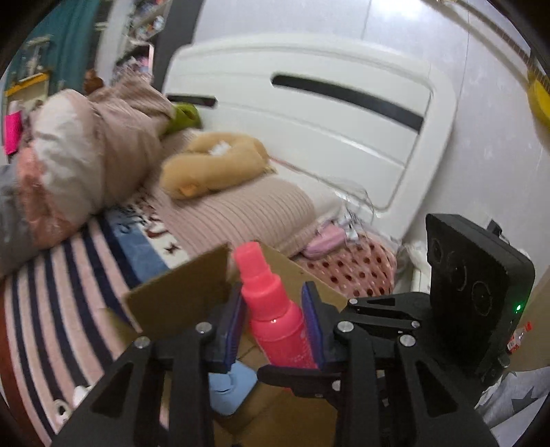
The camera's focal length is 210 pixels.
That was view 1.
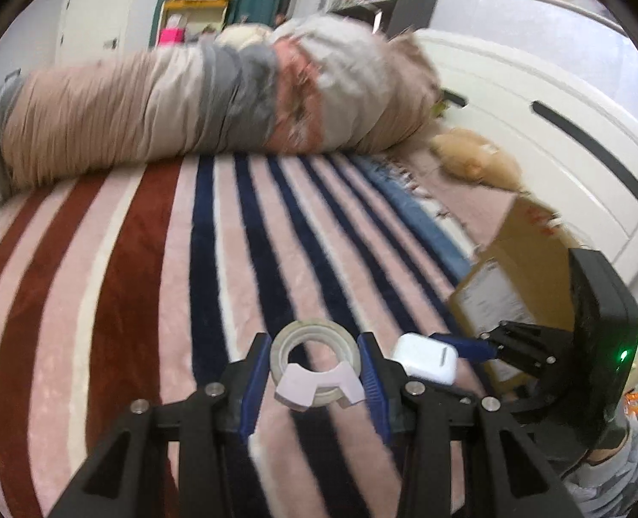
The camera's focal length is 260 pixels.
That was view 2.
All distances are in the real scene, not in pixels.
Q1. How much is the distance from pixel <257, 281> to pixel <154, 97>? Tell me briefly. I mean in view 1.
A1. Straight-line distance, pixel <257, 281> to pixel <154, 97>: 66.4 cm.

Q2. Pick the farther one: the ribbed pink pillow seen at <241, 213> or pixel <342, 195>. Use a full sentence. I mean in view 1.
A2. Ranking the ribbed pink pillow seen at <241, 213> and pixel <342, 195> by depth, the farther comes out as pixel <342, 195>.

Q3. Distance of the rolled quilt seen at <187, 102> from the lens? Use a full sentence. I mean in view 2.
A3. Along the camera's viewing axis, the rolled quilt seen at <187, 102> is 35.3 cm out.

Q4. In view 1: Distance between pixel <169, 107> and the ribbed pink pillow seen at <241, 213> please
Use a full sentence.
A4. Measured point to point, pixel <169, 107> and the ribbed pink pillow seen at <241, 213> are 45.9 cm apart.

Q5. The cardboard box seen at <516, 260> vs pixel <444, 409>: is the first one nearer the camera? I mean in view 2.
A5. no

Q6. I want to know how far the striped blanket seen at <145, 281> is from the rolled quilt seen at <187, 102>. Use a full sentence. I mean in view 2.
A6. The segment joining the striped blanket seen at <145, 281> and the rolled quilt seen at <187, 102> has a length of 32.3 cm.

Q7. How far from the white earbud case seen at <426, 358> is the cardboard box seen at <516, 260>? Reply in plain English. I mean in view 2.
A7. Straight-line distance, the cardboard box seen at <516, 260> to the white earbud case seen at <426, 358>: 15.3 cm.

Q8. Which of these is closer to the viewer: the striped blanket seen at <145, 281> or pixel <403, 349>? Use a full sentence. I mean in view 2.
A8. Between the striped blanket seen at <145, 281> and pixel <403, 349>, the lens is nearest to pixel <403, 349>.

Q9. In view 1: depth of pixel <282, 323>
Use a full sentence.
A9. The camera depth at pixel <282, 323> is 10.2 cm.

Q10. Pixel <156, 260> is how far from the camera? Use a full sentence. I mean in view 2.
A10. Looking through the camera, pixel <156, 260> is about 25.8 cm away.

